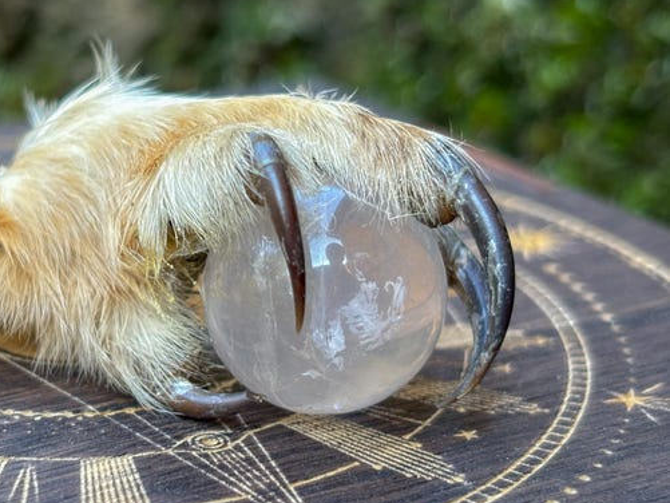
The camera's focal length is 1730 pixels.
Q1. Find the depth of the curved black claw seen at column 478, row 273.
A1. 19.4 centimeters.

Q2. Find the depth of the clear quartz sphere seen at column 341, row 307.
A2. 17.9 centimeters.

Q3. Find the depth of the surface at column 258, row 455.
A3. 18.4 centimeters.

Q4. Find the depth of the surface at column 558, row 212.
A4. 25.7 centimeters.

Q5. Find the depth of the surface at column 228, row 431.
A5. 18.9 centimeters.

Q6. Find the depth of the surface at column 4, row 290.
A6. 20.1 centimeters.

